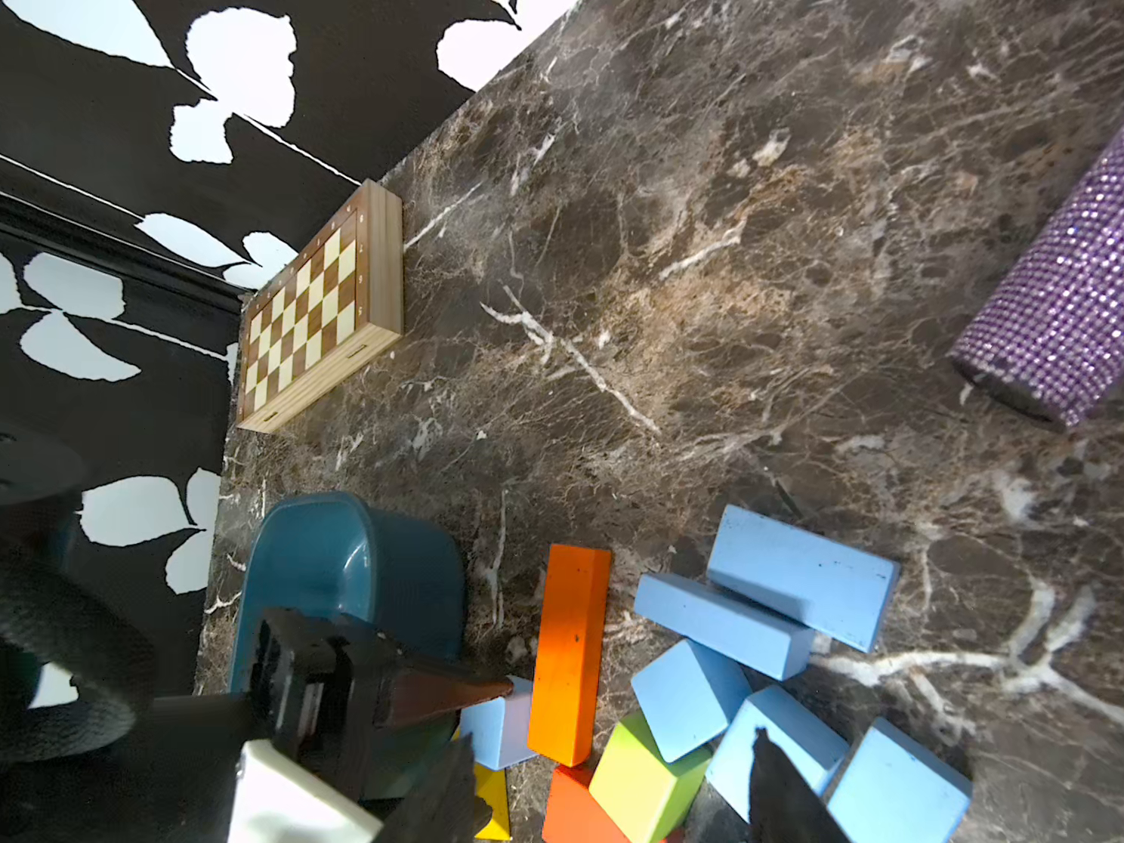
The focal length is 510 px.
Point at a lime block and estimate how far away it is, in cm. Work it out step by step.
Location: (646, 783)
Opposite edges: (600, 760), (689, 806)
Size in the image = sqrt((689 - 600)^2 + (806 - 760)^2) = 100 px
True size: about 3.7 cm
Distance from the camera = focal length * true size / size in the image = 510 * 3.7 / 100 = 18.9 cm
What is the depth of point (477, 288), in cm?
34.3
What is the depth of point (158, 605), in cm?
57.2
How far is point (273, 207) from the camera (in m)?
0.531
